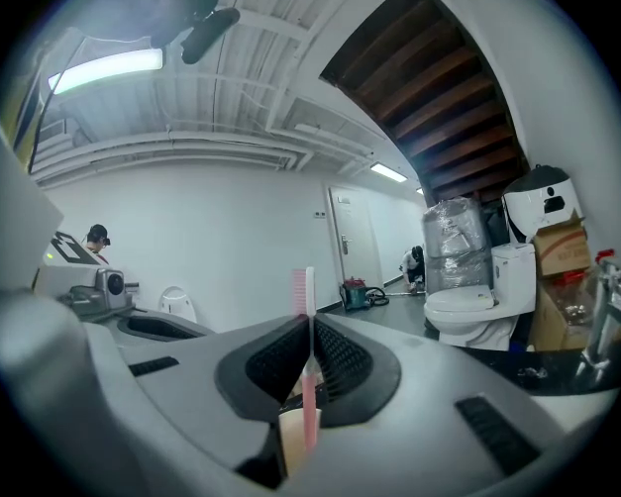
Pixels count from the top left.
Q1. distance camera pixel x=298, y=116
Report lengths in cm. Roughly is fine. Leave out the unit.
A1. 157

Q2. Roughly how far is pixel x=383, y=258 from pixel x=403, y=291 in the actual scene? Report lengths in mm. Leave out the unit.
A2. 851

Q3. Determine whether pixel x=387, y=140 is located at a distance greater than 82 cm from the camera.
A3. Yes.

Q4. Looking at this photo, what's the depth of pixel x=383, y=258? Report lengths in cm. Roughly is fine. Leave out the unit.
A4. 313

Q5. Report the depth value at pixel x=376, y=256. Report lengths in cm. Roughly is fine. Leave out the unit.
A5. 300

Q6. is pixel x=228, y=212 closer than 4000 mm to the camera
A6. Yes.

